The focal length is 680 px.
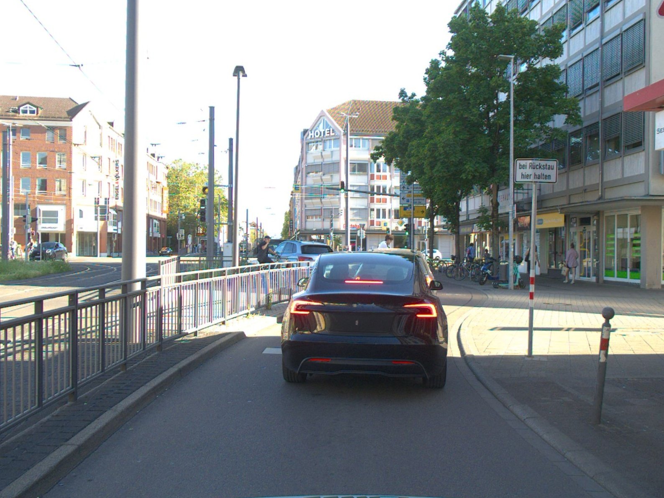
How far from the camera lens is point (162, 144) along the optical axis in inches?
1161

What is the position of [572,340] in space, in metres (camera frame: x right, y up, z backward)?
(3.93, -1.43, -11.11)

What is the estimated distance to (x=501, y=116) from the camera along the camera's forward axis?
27.6 m

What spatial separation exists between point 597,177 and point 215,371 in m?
25.9

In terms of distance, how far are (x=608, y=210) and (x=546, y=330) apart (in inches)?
727

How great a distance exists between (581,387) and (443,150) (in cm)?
2098

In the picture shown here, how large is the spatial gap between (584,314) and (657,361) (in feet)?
22.9

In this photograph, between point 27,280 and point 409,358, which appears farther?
point 27,280

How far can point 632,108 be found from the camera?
954 centimetres

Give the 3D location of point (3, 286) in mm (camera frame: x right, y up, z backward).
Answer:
(-10912, -1173, -22254)

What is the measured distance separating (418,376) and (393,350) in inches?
17.5

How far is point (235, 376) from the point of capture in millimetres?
7822

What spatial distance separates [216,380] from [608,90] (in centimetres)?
2643

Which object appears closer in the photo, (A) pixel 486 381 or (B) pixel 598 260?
(A) pixel 486 381

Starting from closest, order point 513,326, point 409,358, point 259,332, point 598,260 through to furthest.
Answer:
1. point 409,358
2. point 259,332
3. point 513,326
4. point 598,260

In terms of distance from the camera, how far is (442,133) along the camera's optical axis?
1310 inches

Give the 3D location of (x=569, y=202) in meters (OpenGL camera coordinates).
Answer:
(11.59, 2.17, -33.09)

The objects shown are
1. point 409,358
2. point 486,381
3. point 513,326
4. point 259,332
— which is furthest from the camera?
point 513,326

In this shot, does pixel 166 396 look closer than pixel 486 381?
Yes

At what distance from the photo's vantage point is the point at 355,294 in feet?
22.5

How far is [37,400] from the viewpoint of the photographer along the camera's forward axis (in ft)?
16.8

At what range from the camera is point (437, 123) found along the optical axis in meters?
31.2

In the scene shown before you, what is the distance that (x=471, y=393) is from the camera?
23.9 ft
